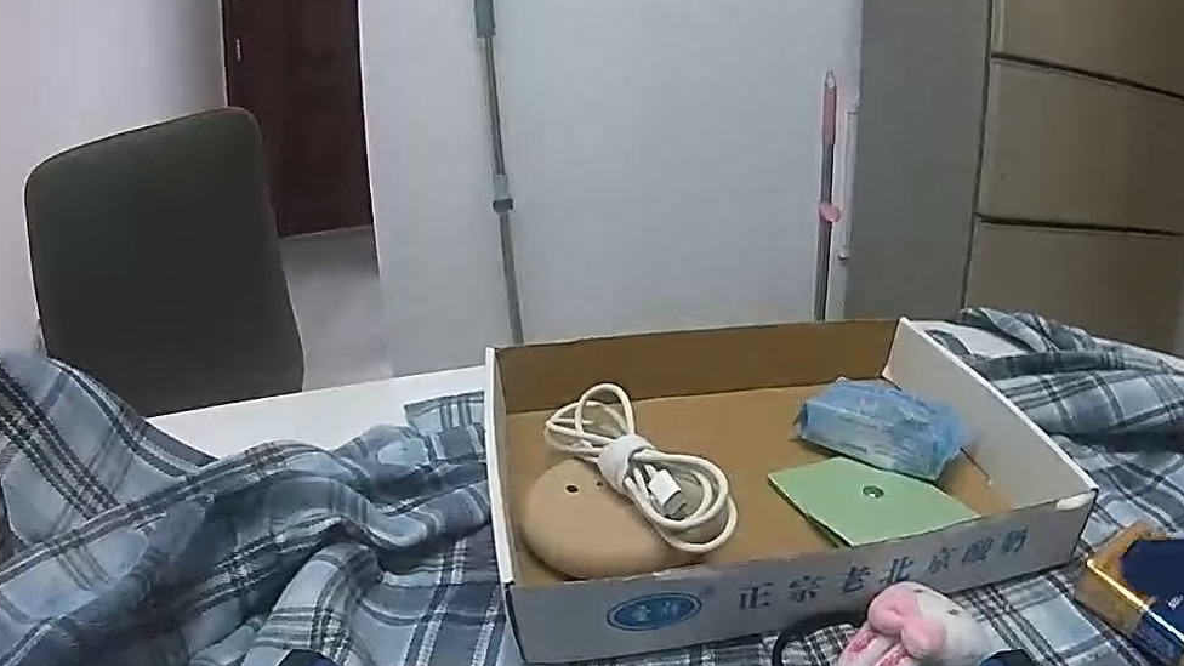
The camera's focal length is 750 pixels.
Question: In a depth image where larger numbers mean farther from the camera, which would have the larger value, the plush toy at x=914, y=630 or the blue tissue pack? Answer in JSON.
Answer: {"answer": "the blue tissue pack"}

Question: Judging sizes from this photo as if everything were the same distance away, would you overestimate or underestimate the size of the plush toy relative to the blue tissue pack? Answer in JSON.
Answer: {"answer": "overestimate"}

